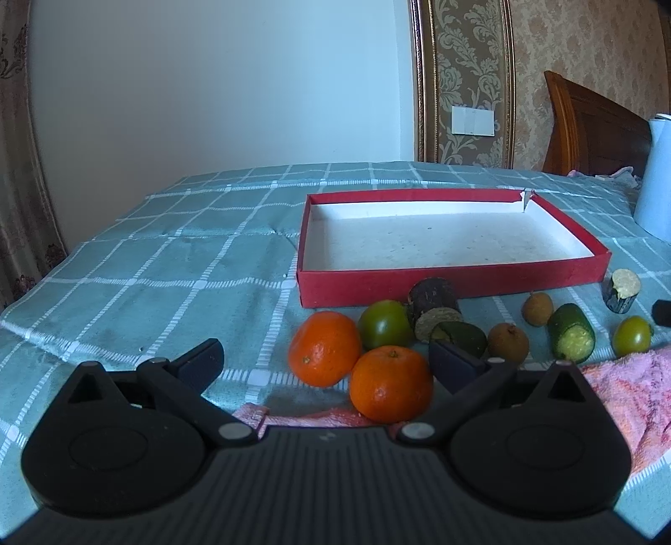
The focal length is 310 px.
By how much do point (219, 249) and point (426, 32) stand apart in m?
0.828

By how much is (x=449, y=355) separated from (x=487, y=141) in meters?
0.999

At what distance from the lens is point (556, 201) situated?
17.48 inches

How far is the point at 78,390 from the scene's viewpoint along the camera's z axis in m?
0.065

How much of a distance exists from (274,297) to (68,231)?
3.368 ft

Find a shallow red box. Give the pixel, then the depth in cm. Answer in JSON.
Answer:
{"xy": [453, 278], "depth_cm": 22.0}

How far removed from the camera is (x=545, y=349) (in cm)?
17.6

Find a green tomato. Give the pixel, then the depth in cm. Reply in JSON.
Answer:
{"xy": [385, 323], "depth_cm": 18.2}

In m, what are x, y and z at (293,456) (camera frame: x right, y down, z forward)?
(-0.006, 0.037, 0.052)

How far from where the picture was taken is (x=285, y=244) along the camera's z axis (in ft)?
1.106

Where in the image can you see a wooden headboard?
(595, 125)

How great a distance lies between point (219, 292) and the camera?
0.867 ft

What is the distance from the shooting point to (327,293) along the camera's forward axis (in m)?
0.228

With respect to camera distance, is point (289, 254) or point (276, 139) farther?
point (276, 139)

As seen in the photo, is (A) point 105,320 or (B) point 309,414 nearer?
(B) point 309,414

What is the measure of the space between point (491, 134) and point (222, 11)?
918mm

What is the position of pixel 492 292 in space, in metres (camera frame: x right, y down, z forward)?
(0.135, 0.022, 0.230)

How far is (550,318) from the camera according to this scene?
0.592ft

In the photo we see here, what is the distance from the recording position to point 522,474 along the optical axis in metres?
0.040

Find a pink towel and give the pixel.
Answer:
(629,394)

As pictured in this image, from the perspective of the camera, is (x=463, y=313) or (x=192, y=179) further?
(x=192, y=179)
